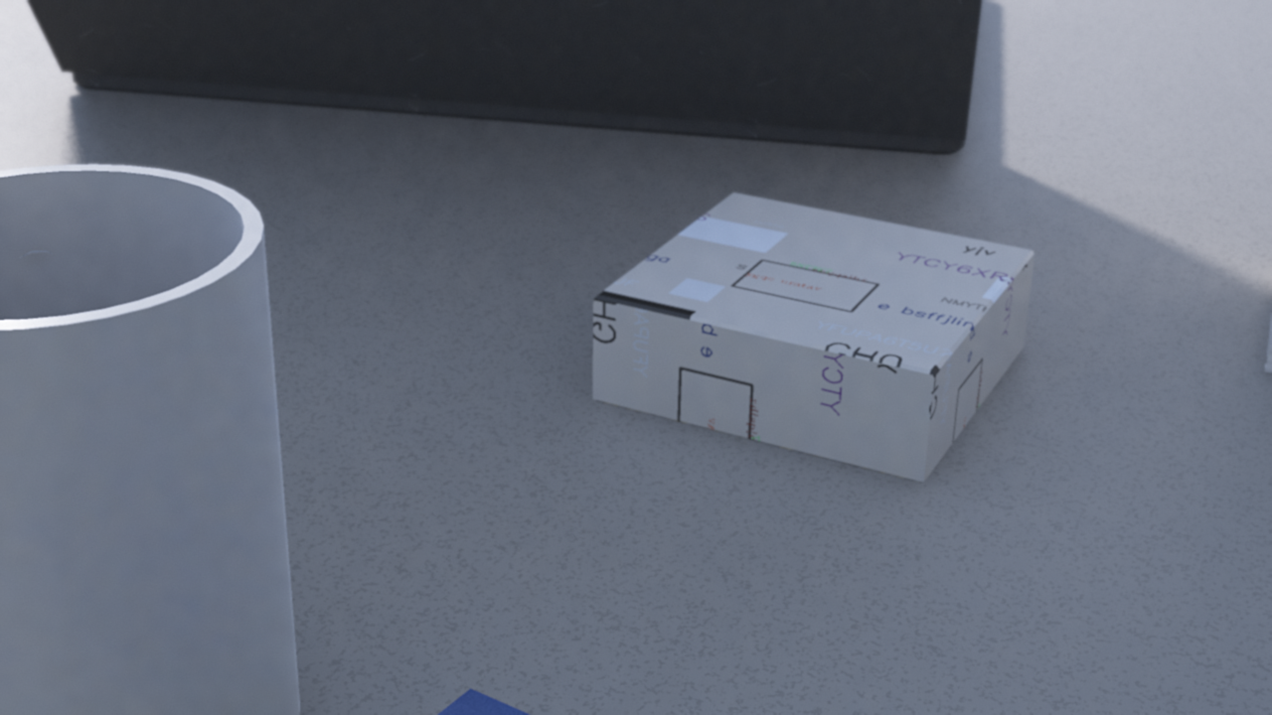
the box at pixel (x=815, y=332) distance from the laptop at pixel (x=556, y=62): 23 cm
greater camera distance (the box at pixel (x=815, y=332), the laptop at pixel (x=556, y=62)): the laptop
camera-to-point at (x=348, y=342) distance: 47 cm
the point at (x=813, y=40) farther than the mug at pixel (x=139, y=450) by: 31 cm
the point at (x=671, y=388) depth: 43 cm
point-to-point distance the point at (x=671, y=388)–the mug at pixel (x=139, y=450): 18 cm
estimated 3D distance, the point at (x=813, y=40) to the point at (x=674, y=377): 19 cm
